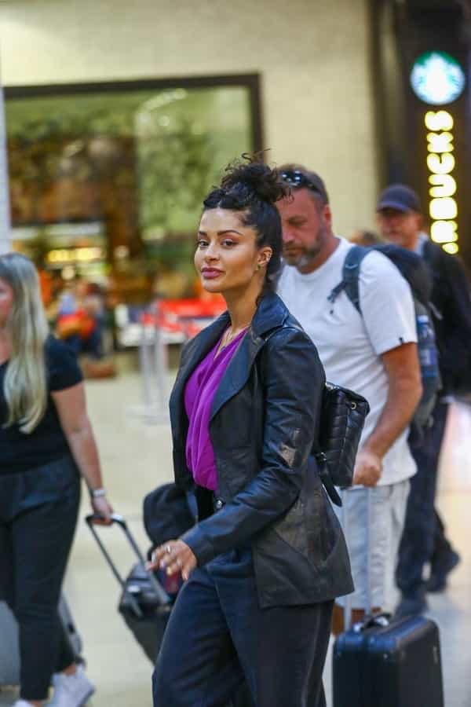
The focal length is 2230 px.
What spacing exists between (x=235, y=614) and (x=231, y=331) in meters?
0.69

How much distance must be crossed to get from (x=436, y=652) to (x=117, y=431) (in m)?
14.7

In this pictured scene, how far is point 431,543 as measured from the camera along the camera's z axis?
10.4m

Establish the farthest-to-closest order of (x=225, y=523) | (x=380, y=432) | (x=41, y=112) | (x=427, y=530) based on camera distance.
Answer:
(x=41, y=112), (x=427, y=530), (x=380, y=432), (x=225, y=523)

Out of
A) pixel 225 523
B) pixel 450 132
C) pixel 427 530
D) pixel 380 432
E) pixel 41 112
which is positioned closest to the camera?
pixel 225 523

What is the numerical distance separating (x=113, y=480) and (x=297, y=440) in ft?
40.4

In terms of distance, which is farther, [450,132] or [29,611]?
[450,132]

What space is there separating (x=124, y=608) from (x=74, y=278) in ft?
85.6

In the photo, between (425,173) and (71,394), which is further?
(425,173)

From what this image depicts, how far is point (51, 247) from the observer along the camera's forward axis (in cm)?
3432

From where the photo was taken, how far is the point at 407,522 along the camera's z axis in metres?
10.1

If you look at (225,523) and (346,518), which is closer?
(225,523)

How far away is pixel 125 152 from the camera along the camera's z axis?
3317 cm

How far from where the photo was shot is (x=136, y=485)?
16.7 meters

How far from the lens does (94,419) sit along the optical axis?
23277 millimetres

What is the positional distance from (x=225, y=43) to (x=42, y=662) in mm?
16550

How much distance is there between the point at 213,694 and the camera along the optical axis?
5.19 metres

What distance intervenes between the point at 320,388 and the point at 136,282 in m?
28.5

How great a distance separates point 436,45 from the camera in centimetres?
2343

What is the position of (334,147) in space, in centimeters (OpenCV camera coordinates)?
(107, -224, 2423)

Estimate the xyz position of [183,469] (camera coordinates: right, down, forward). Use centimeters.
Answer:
(-13, 28, 542)

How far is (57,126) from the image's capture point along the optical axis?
103 feet

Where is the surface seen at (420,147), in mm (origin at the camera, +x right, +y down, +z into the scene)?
(1933, -2155, 23277)
